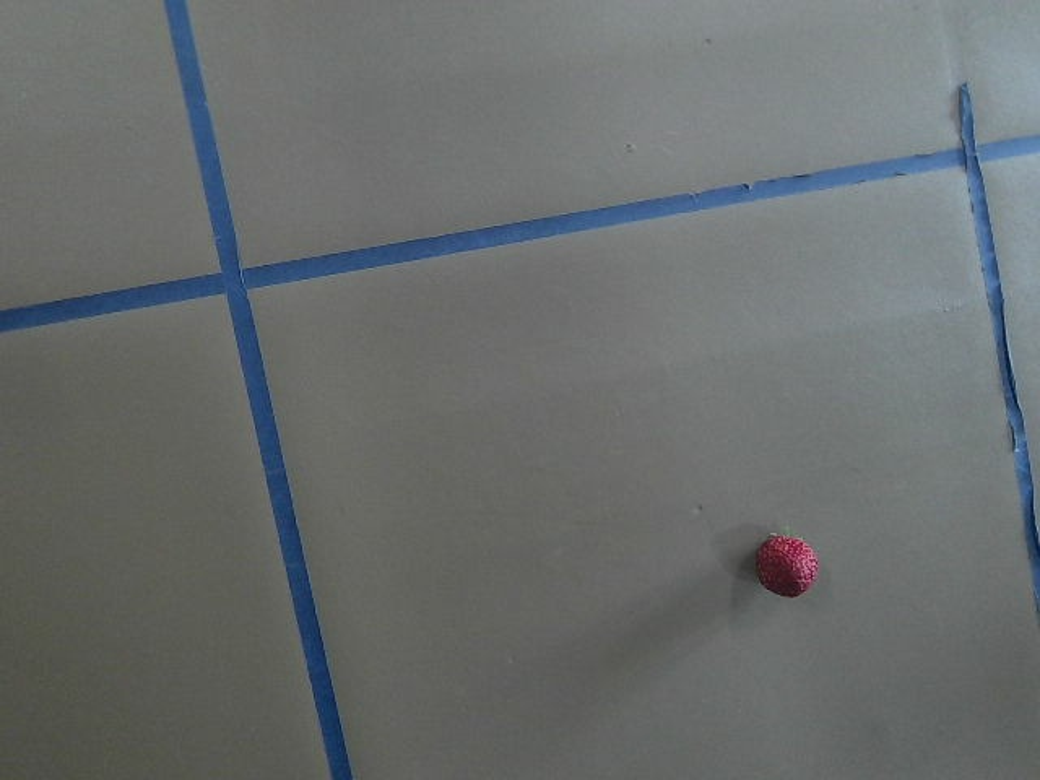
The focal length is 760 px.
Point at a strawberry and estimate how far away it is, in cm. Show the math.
Position in the image: (785, 561)
Endpoints: (774, 590), (799, 539)
Apparent span = sqrt((799 - 774)^2 + (590 - 539)^2) = 57 px
True span: about 2.9 cm
Depth = focal length * true span / apparent span = 760 * 2.9 / 57 = 38.7 cm
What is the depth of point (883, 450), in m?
0.41
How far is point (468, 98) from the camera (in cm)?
37.5
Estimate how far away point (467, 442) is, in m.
0.38
